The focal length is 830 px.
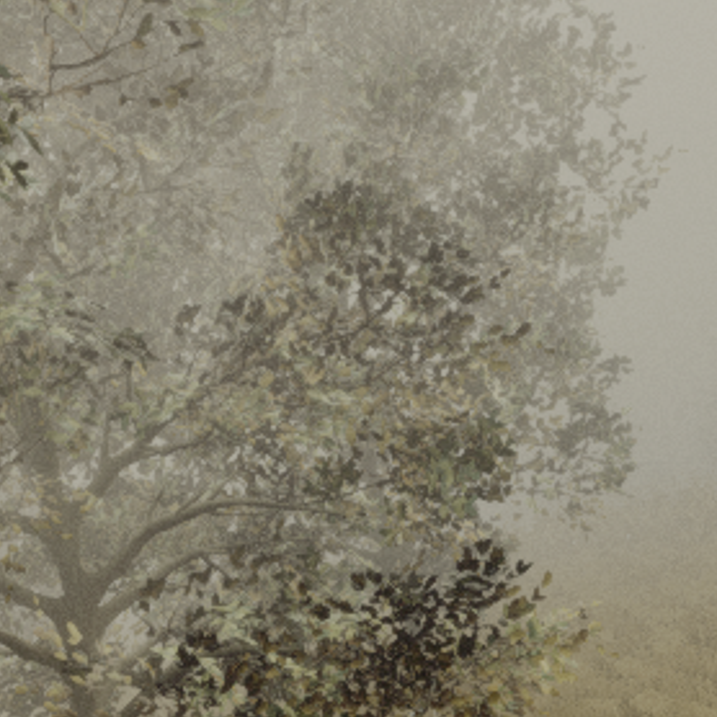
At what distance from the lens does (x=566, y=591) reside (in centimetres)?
2120

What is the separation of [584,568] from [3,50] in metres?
20.7

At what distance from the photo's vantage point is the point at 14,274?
8548 millimetres

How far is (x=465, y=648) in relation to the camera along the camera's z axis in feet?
21.3

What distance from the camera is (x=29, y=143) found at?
381cm

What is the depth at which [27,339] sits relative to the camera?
23.3 ft

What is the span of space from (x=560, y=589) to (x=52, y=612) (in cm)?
1608

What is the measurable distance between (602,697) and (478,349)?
6.12 meters

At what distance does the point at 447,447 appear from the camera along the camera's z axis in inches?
313

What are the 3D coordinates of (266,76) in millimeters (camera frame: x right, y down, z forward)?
(-971, -2680, 8876)

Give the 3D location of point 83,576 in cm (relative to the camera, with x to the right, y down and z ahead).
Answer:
(-288, 229, 812)

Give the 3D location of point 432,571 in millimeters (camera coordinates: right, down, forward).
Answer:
(1466, 4423, 16546)

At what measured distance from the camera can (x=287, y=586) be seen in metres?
8.26

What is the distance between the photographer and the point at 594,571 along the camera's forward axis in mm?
23959

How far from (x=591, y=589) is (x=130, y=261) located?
15483 millimetres

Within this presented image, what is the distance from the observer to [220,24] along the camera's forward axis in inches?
194

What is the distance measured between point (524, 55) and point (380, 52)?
7.18 ft
